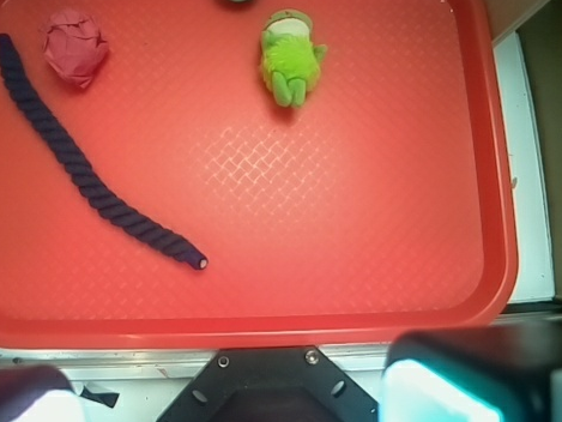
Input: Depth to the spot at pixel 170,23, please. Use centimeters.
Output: Approximately 30 centimeters
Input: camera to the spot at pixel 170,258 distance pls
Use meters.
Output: Approximately 0.27 meters
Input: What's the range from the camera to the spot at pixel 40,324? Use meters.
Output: Approximately 0.25 meters
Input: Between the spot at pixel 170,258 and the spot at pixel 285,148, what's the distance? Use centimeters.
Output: Approximately 12 centimeters
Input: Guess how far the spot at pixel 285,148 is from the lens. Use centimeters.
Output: Approximately 29 centimeters
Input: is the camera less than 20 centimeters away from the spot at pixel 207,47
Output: No
